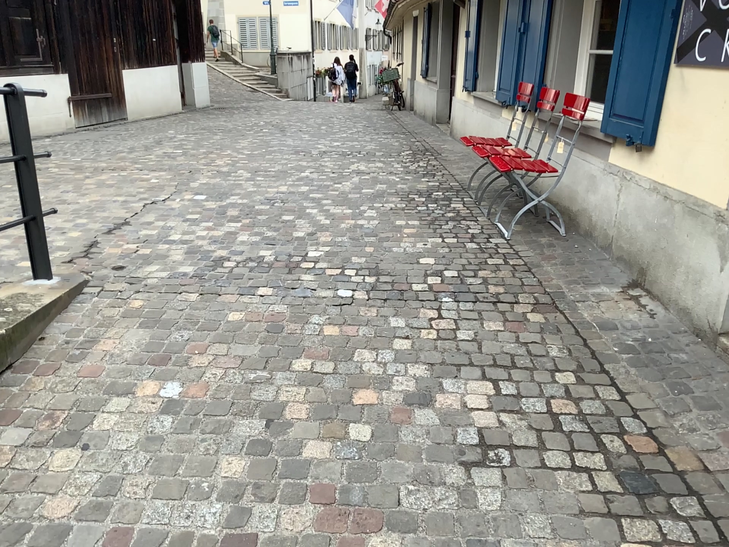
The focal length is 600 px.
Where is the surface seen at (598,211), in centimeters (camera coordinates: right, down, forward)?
(147, -39, 372)

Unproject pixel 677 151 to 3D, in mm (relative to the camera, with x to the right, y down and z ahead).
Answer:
(1520, -584, 2879)

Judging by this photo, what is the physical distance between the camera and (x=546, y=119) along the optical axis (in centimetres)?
433

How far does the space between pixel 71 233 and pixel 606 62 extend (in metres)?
3.59

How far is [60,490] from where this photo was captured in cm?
187

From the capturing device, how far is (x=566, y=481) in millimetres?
1935

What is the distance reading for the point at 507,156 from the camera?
4.11 meters

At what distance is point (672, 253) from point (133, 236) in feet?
10.7

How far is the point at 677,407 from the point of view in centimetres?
230

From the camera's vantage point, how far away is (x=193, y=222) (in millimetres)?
4441

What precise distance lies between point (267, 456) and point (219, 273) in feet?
5.42

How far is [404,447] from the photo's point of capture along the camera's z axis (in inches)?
82.3

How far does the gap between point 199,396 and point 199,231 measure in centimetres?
211

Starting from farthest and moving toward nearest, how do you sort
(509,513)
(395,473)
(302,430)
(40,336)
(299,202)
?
(299,202) → (40,336) → (302,430) → (395,473) → (509,513)

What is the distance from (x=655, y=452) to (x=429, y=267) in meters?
1.77

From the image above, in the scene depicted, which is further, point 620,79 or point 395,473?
point 620,79

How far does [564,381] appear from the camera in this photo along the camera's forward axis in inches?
97.2

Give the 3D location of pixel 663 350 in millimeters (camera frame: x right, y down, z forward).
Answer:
(1347, 338, 2670)

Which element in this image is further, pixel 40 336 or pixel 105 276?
pixel 105 276

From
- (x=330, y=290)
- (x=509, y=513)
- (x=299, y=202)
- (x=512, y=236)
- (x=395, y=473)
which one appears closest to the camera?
(x=509, y=513)

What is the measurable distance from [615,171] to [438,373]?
1.82 meters

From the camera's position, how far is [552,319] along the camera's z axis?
2975mm
